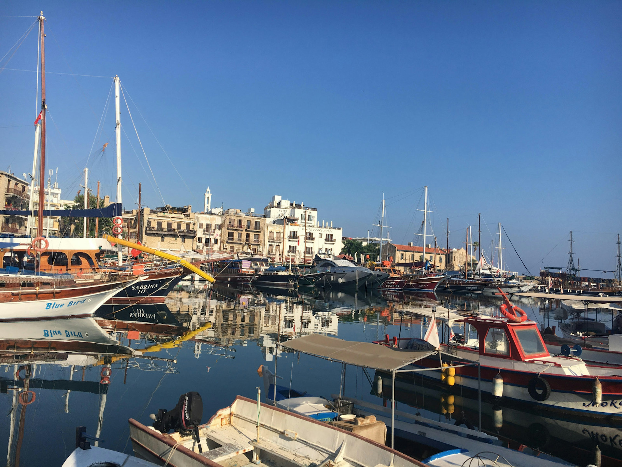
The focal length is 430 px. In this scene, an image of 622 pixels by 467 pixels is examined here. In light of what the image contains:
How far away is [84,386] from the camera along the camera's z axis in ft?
44.7

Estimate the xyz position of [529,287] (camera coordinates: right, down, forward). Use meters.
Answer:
(31.64, 7.87, 62.66)

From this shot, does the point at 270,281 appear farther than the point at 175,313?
Yes

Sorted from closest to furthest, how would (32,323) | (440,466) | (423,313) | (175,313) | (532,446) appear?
(440,466) < (532,446) < (423,313) < (32,323) < (175,313)

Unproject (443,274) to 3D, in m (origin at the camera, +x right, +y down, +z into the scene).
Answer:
(19.92, 6.15, 65.06)

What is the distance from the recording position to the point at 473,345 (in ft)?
51.7

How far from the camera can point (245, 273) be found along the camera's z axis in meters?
61.2

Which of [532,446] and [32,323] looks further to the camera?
[32,323]

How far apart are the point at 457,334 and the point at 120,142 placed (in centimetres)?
2600

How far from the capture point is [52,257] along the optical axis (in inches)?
1243

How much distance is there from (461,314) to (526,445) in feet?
20.8

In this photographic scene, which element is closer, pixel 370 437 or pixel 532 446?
pixel 370 437

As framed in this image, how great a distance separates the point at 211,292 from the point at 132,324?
77.2 feet

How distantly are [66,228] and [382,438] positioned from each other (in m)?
36.4

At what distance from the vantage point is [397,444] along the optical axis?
9.80 meters

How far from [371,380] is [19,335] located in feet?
53.4

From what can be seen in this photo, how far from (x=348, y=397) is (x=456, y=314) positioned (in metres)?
7.49

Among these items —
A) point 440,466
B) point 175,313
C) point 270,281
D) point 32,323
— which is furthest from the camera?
point 270,281

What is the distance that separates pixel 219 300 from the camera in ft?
130

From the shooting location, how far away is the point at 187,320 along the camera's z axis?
90.4ft

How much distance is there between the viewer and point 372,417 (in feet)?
30.5

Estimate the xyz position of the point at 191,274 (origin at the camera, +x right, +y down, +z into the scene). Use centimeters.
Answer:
(-1535, 527, 5534)

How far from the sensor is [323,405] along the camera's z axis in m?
10.9
